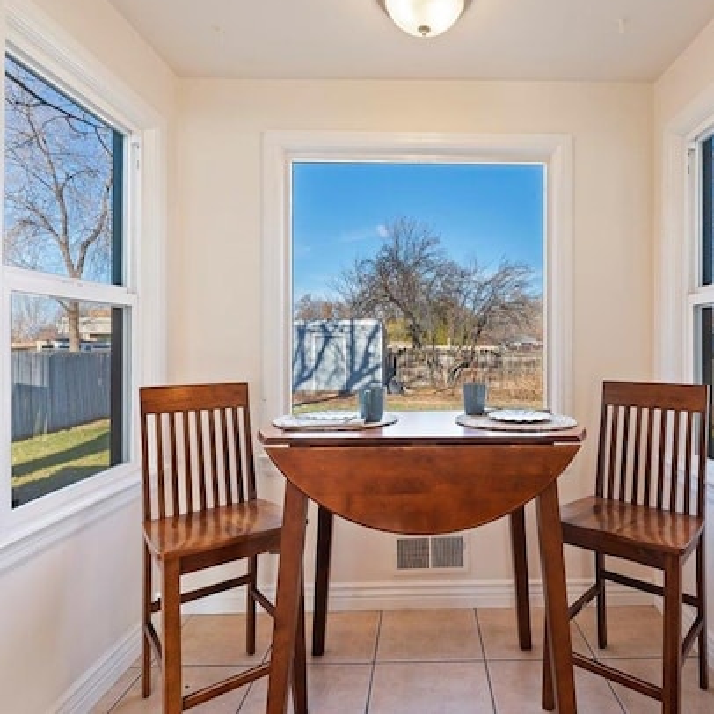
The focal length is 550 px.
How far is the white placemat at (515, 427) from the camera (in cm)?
169.4
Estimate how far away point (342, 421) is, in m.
1.71
